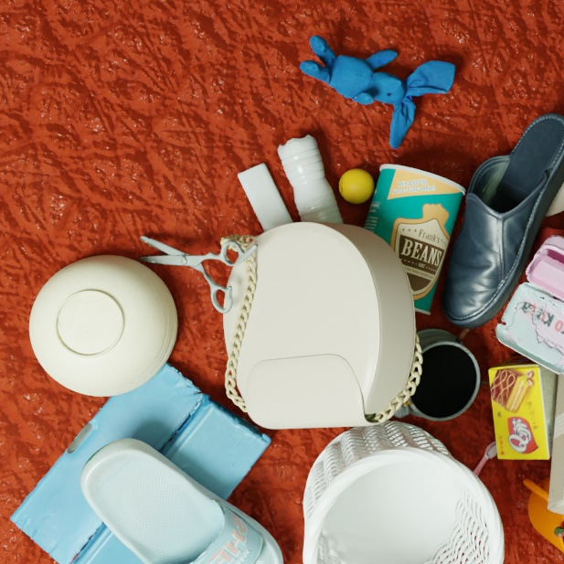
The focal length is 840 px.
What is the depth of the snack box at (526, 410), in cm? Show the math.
Opposite edges: (518, 361), (518, 460)
True span ≈ 11.3 cm
Apparent span = 460 − 361 = 99 px
Distance from the camera = focal length × true span ÷ apparent span = 840 × 11.3 ÷ 99 = 95.9 cm
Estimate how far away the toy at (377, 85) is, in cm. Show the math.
Opposite edges: (311, 36), (412, 122)
True span ≈ 15.0 cm
Apparent span = √((412 − 311)² + (122 − 36)²) = 133 px
Distance from the camera = focal length × true span ÷ apparent span = 840 × 15.0 ÷ 133 = 94.7 cm
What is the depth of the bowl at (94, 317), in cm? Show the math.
Opposite edges: (29, 325), (178, 325)
True span ≈ 15.3 cm
Apparent span = 178 − 29 = 149 px
Distance from the camera = focal length × true span ÷ apparent span = 840 × 15.3 ÷ 149 = 86.3 cm
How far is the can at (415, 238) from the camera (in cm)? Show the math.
Opposite edges: (453, 181), (415, 310)
True span ≈ 15.0 cm
Apparent span = √((453 − 415)² + (310 − 181)²) = 134 px
Distance from the camera = focal length × true span ÷ apparent span = 840 × 15.0 ÷ 134 = 94.0 cm
